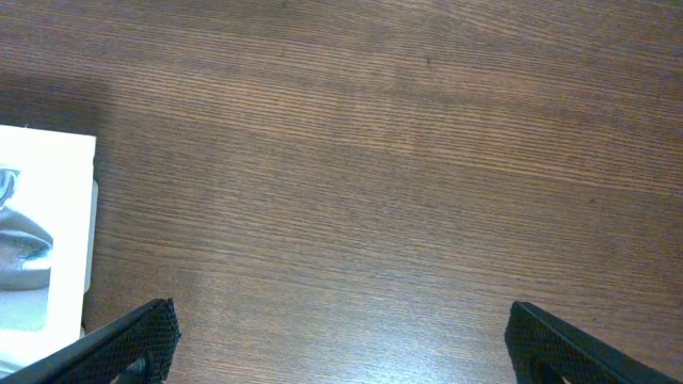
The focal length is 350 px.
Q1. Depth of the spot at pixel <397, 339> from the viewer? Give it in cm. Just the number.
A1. 25.0

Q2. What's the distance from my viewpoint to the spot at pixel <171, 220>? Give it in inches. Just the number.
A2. 9.6

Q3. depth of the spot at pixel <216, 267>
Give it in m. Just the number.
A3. 0.244

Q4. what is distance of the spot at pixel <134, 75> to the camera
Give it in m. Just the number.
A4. 0.242

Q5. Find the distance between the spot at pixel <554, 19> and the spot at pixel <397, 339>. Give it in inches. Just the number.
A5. 10.3

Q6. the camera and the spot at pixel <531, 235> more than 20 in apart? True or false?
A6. false

